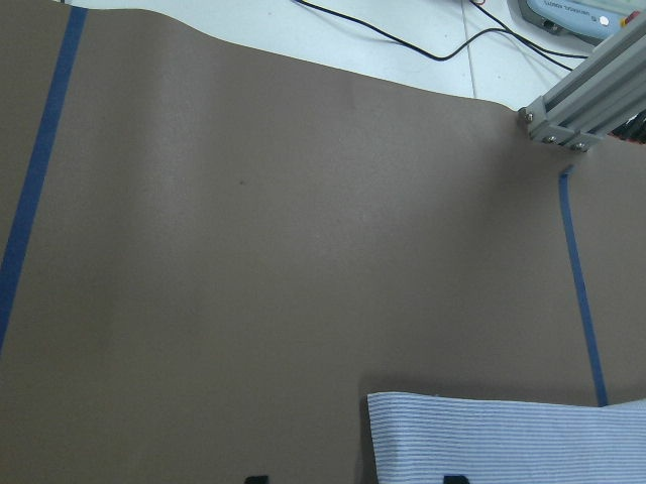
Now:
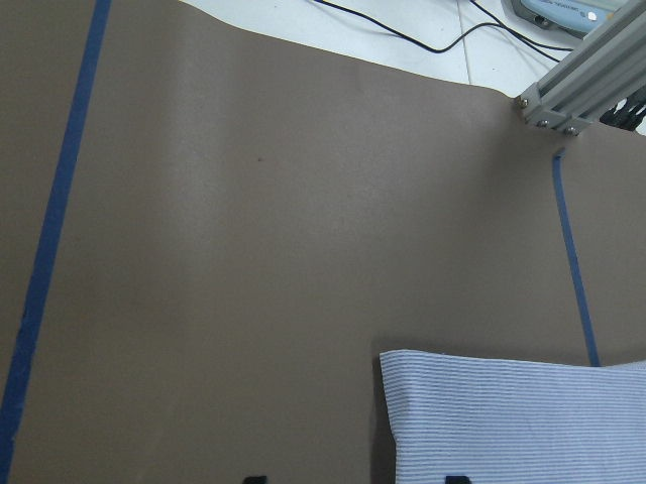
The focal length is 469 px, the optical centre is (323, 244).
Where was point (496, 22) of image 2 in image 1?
[502, 28]
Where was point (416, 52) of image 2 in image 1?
[417, 61]
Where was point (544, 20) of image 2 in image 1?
[553, 25]
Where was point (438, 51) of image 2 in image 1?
[441, 59]
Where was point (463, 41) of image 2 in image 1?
[468, 48]
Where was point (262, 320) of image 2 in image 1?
[239, 360]
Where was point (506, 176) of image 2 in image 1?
[509, 197]
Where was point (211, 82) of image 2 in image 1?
[191, 99]
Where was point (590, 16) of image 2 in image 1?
[603, 21]
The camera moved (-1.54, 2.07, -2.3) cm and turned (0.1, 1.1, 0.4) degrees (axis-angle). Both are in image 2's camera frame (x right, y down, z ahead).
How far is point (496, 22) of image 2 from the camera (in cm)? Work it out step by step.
In image 1: (502, 28)
Lens distortion: small
Corrected for the turn = (502, 28) rotated by (-0.1, -1.1, -0.4) degrees = (490, 29)
Disparity in y = 29 − 22 = 7 px, too small to triangulate
Estimated depth ≈ 66.8 cm
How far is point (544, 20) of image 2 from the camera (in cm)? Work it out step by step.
In image 1: (553, 25)
Lens distortion: small
Corrected for the turn = (553, 25) rotated by (-0.1, -1.1, -0.4) degrees = (540, 26)
Disparity in y = 26 − 20 = 6 px, too small to triangulate
Estimated depth ≈ 69.1 cm
